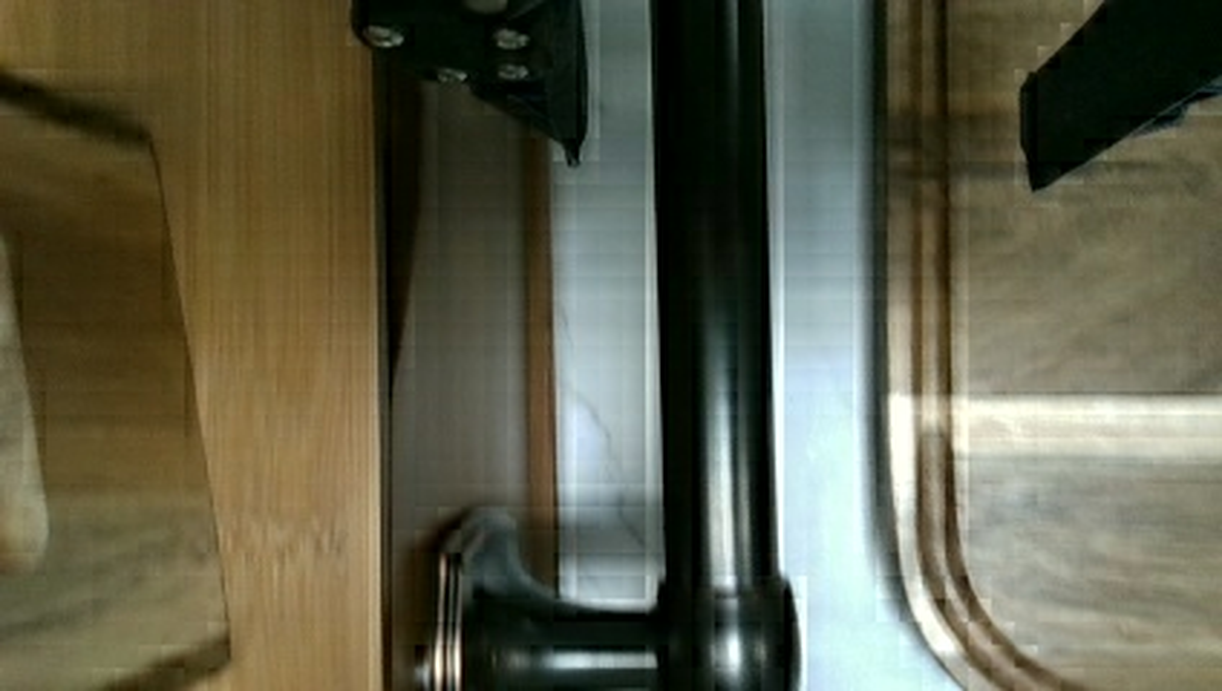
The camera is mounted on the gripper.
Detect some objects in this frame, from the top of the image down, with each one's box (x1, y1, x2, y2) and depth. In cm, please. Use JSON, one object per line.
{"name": "black metal bar handle", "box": [421, 0, 798, 691], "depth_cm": 15.7}
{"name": "wooden cabinet door", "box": [885, 0, 1222, 688], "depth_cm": 21.8}

